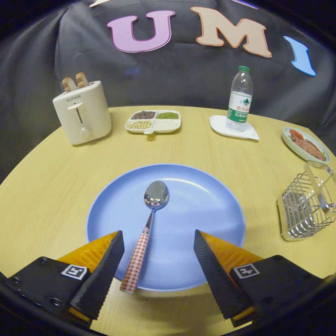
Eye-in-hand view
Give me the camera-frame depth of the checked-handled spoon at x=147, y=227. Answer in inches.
The z-distance from the camera to the checked-handled spoon at x=147, y=227 is 7.2 inches.
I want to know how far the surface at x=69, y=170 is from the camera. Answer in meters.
The depth of the surface at x=69, y=170 is 0.303 meters.
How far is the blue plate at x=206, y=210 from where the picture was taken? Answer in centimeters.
From the viewpoint of this photo, the blue plate at x=206, y=210 is 21.2 centimeters away.
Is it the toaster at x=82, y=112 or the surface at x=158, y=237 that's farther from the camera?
When the toaster at x=82, y=112 and the surface at x=158, y=237 are compared by camera distance, the farther is the toaster at x=82, y=112.
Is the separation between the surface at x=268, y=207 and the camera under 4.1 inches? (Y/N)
N.
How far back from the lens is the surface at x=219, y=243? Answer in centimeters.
The camera sees the surface at x=219, y=243 at a depth of 11.1 centimeters.
